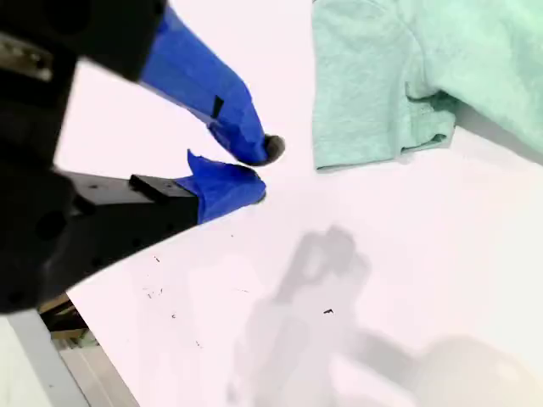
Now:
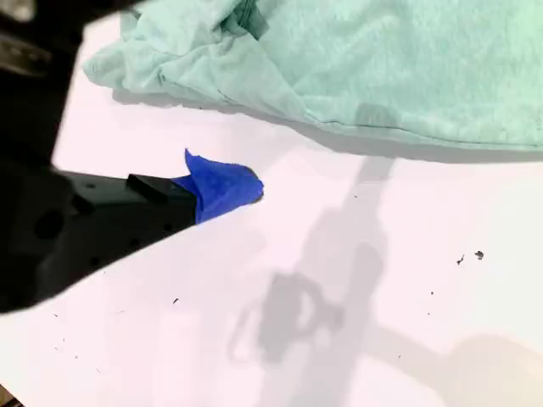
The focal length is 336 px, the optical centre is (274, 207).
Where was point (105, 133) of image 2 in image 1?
[274, 40]
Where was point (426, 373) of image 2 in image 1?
out of view
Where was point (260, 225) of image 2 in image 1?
[524, 249]
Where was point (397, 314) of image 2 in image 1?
out of view
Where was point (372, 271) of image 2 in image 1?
out of view
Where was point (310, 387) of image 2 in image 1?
out of view
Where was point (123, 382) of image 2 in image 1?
[228, 373]
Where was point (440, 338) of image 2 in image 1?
out of view
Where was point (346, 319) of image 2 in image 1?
out of view
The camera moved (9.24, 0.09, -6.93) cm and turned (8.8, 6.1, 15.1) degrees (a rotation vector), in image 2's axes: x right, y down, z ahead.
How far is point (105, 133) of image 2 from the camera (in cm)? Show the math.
Same point in image 1: (274, 40)
Lens distortion: small
Without the rotation = (274, 40) rotated by (-8.8, -6.1, -15.1) degrees = (205, 108)
Parallax in x = 205 - 105 = 100 px
Pixels from centre = 205 - 274 = -69 px
Depth = (focal length * move right - pixels from centre * move ahead) / parallax = (336 * 9.24 - (-69) * (-6.93)) / 100 = (3104.64 - 478.17) / 100 = 2626.47 / 100 = 26.3 cm
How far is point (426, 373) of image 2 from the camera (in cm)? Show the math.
Same point in image 1: out of view, so can't triangulate
Estimated depth: about 14.5 cm
